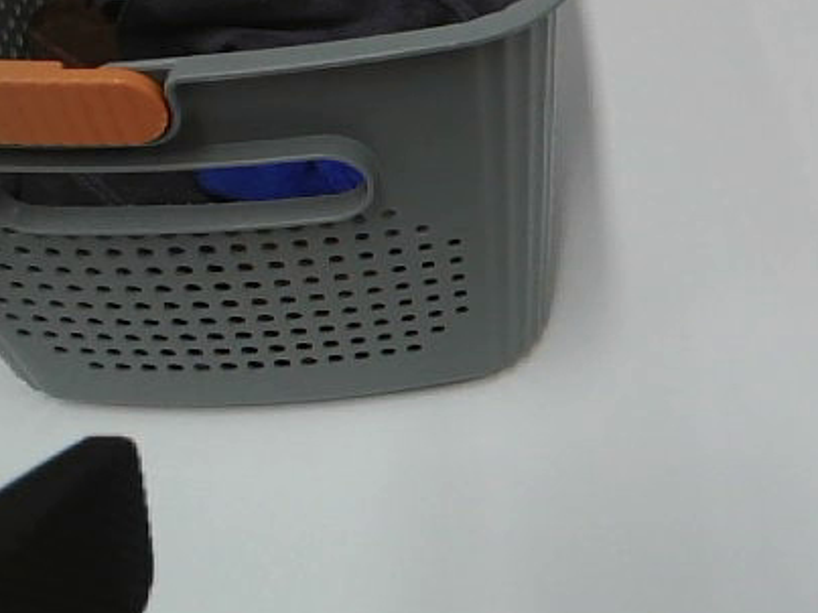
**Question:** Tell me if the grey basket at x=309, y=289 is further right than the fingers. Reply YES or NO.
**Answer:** NO

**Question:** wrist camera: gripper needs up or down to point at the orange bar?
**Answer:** Up

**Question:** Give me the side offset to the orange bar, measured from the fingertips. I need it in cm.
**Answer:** Left: 13.6 centimetres

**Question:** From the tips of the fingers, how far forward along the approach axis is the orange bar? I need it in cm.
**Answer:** 16.8 centimetres

